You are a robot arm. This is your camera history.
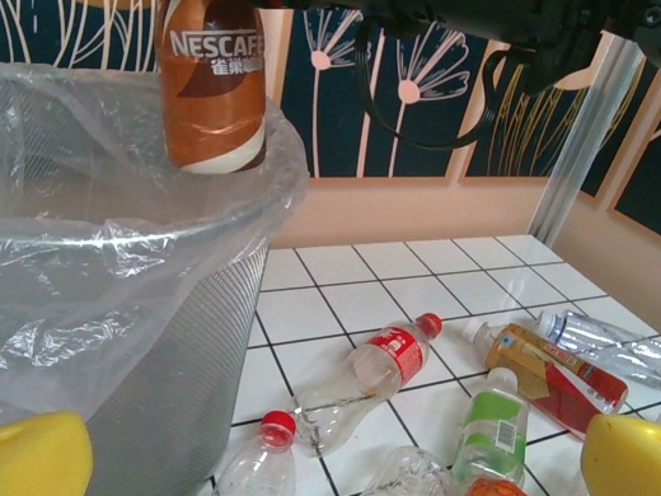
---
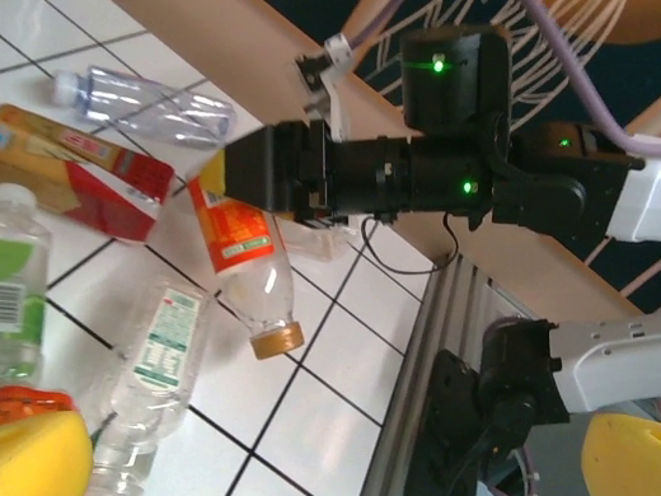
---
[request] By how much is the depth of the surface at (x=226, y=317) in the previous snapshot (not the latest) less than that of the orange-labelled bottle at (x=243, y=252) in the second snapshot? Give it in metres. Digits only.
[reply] 0.050
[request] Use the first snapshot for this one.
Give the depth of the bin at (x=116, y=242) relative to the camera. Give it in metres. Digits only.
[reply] 0.213
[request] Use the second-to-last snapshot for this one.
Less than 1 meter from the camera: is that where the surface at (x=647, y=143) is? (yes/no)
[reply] Yes
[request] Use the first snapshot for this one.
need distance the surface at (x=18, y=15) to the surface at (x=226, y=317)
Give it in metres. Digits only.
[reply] 0.407
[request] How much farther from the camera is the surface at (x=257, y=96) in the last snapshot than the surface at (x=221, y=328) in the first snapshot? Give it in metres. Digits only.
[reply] 0.419
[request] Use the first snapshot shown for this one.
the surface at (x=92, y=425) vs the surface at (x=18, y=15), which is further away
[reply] surface at (x=18, y=15)
